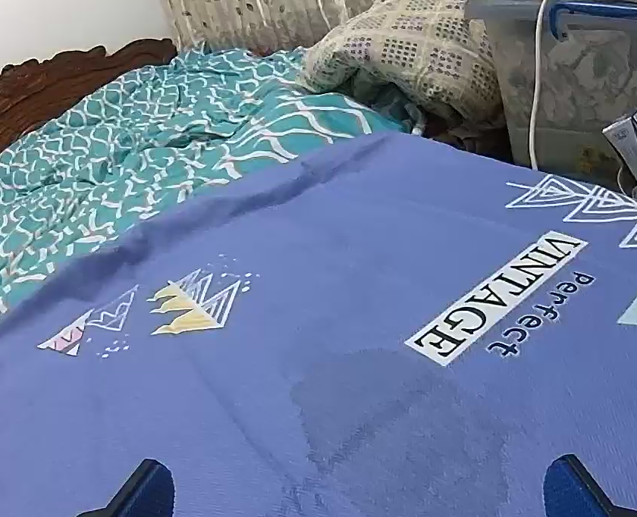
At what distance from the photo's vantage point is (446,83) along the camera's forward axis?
688 mm

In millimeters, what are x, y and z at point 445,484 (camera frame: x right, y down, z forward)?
(60, 107, 198)

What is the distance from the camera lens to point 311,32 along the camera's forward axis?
67.59 inches

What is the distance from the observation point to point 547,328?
26.4 cm

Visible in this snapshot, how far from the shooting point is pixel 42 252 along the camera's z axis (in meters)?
0.818

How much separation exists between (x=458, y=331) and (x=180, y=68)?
225.3cm

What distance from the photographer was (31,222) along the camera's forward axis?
1.029 meters

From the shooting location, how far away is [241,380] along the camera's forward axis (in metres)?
0.310

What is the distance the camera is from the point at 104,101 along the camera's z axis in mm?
1911

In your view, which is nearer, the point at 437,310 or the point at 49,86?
the point at 437,310

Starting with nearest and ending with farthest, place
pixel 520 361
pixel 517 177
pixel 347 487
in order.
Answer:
pixel 347 487
pixel 520 361
pixel 517 177

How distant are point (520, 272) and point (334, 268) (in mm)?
157

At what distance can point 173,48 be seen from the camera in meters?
2.293

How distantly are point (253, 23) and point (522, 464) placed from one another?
210.2 cm

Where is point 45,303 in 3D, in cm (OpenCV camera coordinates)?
(-36.1, 4.4, 53.7)

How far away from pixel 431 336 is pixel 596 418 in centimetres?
12.0

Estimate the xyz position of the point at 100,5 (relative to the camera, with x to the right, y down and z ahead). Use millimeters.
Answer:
(-1149, -1367, 1993)

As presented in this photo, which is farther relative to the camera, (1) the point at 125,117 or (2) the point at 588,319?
(1) the point at 125,117

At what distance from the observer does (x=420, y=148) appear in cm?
59.7

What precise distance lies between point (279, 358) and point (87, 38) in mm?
2392

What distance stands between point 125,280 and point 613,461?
0.540 m

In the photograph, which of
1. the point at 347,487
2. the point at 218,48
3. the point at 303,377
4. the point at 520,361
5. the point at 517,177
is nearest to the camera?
the point at 347,487

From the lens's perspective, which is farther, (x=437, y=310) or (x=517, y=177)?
(x=517, y=177)
